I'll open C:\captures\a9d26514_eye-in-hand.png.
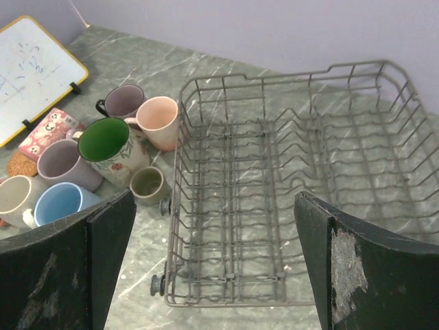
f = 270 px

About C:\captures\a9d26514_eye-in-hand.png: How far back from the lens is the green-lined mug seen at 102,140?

55.2cm

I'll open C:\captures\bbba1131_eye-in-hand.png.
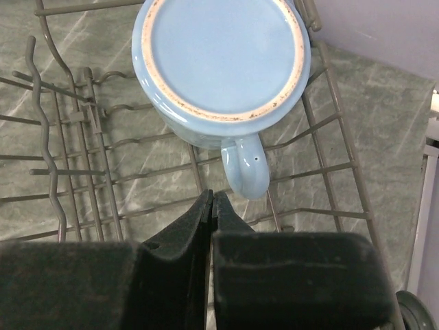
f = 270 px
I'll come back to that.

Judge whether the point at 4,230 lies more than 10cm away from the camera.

yes

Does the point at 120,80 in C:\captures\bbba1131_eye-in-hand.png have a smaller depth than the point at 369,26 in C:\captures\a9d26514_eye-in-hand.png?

yes

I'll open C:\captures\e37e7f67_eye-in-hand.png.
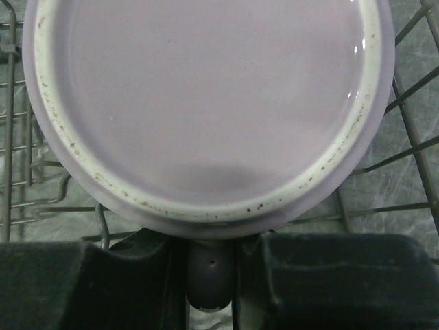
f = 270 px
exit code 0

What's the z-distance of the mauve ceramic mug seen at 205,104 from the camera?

7.3cm

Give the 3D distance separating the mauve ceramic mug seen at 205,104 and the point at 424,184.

19.4cm

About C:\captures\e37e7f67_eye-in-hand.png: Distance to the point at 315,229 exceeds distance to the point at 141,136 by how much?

11.7cm

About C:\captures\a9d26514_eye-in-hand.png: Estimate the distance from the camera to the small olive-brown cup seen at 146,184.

54.8cm

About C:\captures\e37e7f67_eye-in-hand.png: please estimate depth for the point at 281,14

7.4cm

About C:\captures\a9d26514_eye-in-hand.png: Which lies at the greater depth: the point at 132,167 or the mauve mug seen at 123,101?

the mauve mug seen at 123,101

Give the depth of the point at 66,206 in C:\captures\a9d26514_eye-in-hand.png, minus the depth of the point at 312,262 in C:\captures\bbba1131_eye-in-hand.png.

47.7cm

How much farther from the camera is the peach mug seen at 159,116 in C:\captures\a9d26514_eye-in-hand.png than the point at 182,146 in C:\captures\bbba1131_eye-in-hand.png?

35.7cm

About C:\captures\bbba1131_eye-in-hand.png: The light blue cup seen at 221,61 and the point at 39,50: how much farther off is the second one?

7.6cm

